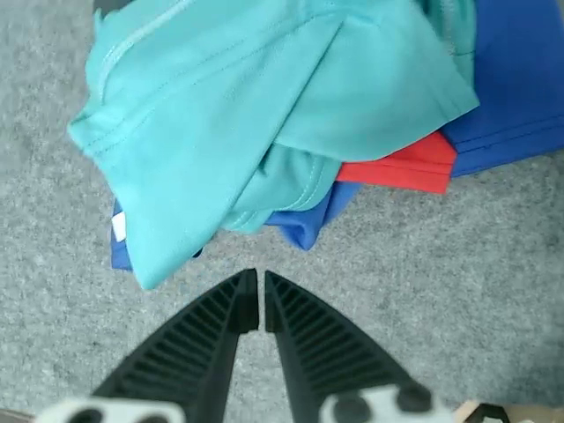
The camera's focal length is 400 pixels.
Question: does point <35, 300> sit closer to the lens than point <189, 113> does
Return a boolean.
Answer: false

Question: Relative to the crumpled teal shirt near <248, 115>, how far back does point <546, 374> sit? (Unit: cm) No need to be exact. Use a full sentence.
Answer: The depth offset of point <546, 374> relative to the crumpled teal shirt near <248, 115> is 6 centimetres.

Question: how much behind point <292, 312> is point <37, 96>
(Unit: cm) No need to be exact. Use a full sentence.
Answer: Relative to point <292, 312>, point <37, 96> is further back by 19 centimetres.

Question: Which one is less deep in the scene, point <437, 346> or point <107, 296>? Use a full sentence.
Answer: Of point <437, 346> and point <107, 296>, the one in front from the camera's view is point <437, 346>.

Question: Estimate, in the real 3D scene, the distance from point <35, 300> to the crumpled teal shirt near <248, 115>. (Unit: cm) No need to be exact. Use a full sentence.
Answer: Point <35, 300> and the crumpled teal shirt near <248, 115> sit about 25 centimetres from each other.

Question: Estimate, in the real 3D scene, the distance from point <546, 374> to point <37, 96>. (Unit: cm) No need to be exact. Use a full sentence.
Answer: The segment joining point <546, 374> and point <37, 96> has a length of 39 centimetres.

